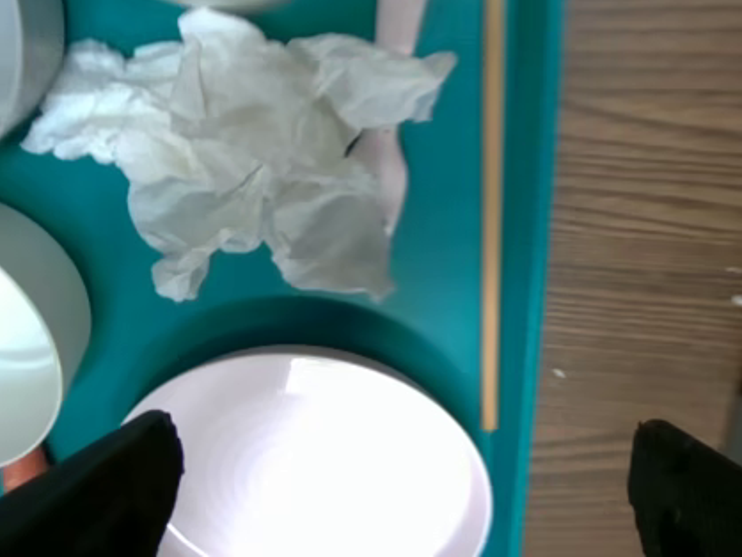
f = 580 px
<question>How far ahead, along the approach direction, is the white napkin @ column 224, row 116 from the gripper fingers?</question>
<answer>115 millimeters</answer>
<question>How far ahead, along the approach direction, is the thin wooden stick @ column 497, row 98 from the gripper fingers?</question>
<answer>146 millimeters</answer>
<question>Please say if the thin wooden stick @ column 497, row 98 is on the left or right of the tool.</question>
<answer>Right</answer>
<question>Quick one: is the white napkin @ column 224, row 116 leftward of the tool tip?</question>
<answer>Yep</answer>
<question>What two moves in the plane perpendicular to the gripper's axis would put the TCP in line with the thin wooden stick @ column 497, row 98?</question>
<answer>Right 35 millimeters / up 24 millimeters</answer>
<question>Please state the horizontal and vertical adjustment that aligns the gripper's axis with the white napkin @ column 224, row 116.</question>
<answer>Left 59 millimeters / up 26 millimeters</answer>
